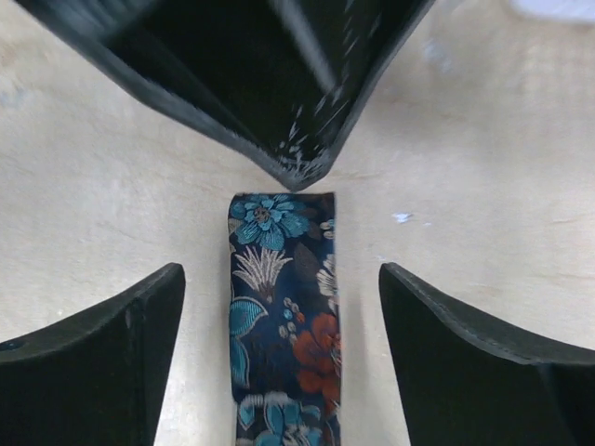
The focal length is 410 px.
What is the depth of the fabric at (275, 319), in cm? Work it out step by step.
Actual size ≈ 3.6 cm
Edge pixels: (229, 320), (336, 319)
Size in the image = √((336 − 229)² + (320 − 319)²) = 107 px
Distance from the camera = focal length × actual size ÷ size in the image = 410 × 3.6 ÷ 107 = 13.8 cm
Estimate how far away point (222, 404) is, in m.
0.185
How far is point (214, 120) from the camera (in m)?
0.074
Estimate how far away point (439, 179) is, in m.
0.201
